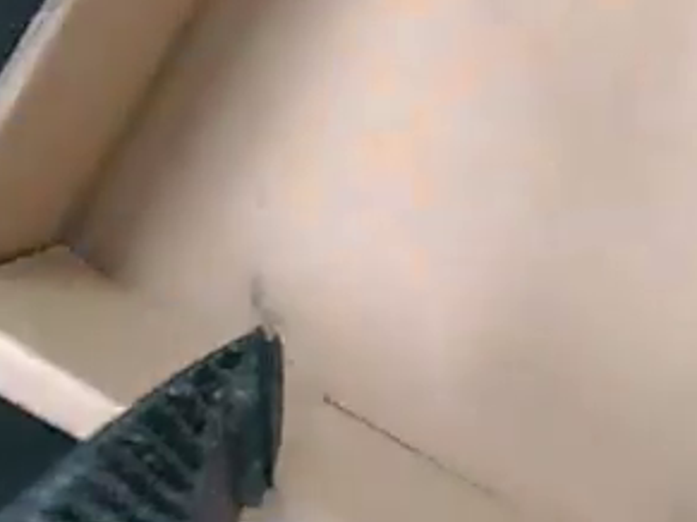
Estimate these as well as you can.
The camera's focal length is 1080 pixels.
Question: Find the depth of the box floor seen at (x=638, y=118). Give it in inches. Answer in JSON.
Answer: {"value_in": 7.2}

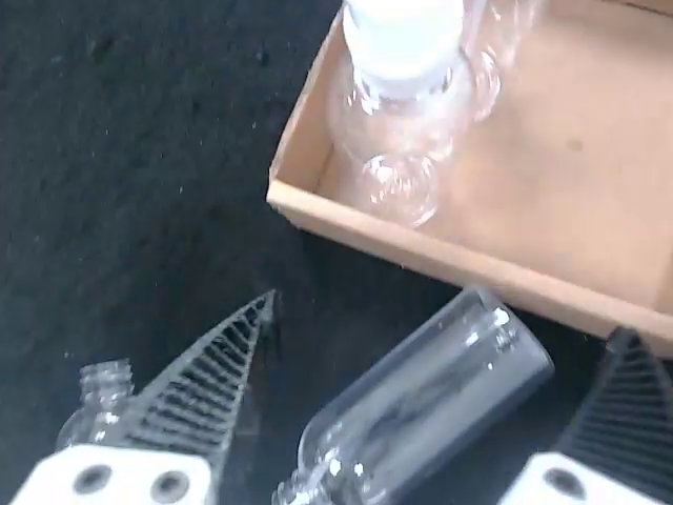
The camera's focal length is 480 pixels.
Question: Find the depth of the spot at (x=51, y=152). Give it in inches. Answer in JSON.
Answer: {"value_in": 9.8}

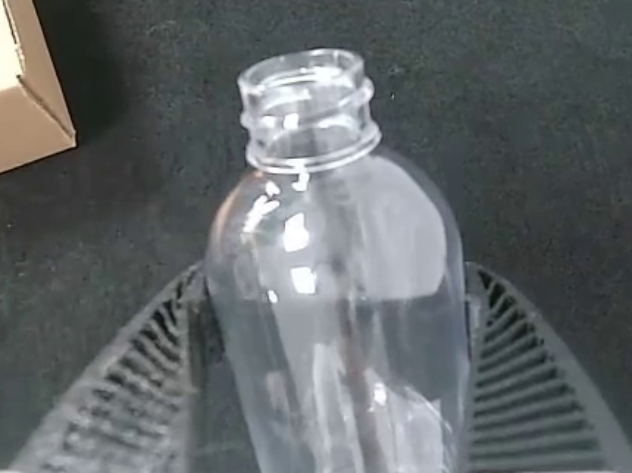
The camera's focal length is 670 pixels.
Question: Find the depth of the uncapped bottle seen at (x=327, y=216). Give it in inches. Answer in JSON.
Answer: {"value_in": 4.7}

